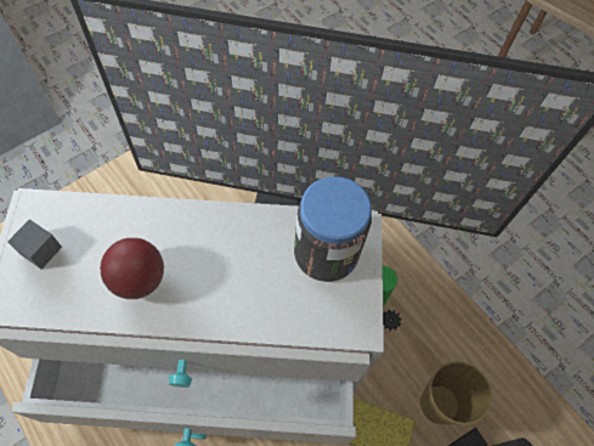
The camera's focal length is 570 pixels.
For the sponge at column 382, row 430 and the block at column 34, row 243, whose distance to the camera is larger?
1: the block
2: the sponge
2
I need the actual distance from the spot at pixel column 146, row 374 to the block at column 34, row 243, not the on-screen one.
1: 0.28 m
2: 0.57 m
1
How far is the cup at column 456, row 395 away from the sponge at column 382, row 430?
1: 0.21 m
2: 0.45 m
3: 0.14 m
4: 0.31 m
3
Which is nearer to the camera, would you say: the spot at pixel column 476, row 41 or the spot at pixel column 413, row 219?
1: the spot at pixel column 413, row 219
2: the spot at pixel column 476, row 41
1
How far away from the viewer does the spot at pixel column 486, row 226 sit?
1: 0.89 m
2: 0.45 m
1
What's the camera's distance to the spot at pixel column 305, row 413?
1: 0.54 m
2: 0.78 m
2
